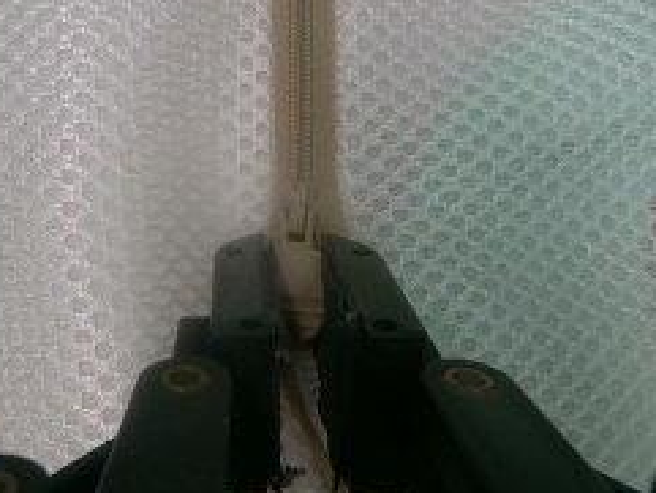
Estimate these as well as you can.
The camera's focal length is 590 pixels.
How much distance separates the camera from the zipper at x=303, y=74? 10.8 centimeters
How much distance separates the camera from the point at x=382, y=366? 7.5 centimeters
How much distance separates the camera from the point at x=88, y=273? 11.2 centimeters
